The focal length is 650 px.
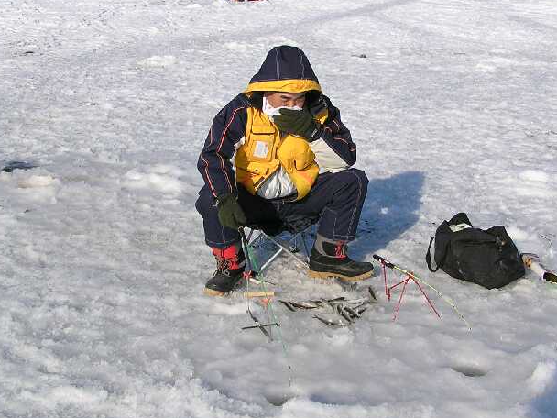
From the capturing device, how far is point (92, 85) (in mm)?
8000

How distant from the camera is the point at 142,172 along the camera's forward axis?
187 inches

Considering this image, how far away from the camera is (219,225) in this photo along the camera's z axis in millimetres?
3133

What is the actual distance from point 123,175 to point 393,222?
1.99 meters

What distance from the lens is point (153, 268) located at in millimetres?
3457

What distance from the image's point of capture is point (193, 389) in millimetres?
2429

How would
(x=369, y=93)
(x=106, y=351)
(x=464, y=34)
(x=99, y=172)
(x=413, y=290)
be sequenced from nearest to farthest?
(x=106, y=351) → (x=413, y=290) → (x=99, y=172) → (x=369, y=93) → (x=464, y=34)

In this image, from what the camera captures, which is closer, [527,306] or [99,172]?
[527,306]

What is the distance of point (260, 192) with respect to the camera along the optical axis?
3260 mm

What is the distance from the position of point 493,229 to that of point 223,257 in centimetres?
145

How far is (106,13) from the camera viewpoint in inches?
609

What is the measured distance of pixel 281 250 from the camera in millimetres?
3454

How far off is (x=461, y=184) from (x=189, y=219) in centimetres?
210

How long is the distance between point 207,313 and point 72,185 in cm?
193

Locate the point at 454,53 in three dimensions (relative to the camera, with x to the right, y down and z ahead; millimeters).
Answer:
(3188, -2808, 11495)

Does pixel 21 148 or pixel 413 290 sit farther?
pixel 21 148

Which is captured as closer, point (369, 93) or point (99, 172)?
point (99, 172)

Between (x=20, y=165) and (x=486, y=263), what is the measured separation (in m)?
3.44

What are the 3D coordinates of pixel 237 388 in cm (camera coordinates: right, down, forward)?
(-15, 67, 246)

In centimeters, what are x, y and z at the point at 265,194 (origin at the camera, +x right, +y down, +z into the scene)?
(-7, -7, 327)

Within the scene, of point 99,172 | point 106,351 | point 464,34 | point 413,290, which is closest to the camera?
point 106,351

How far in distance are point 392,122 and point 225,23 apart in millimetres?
8731

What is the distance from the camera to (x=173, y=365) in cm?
259
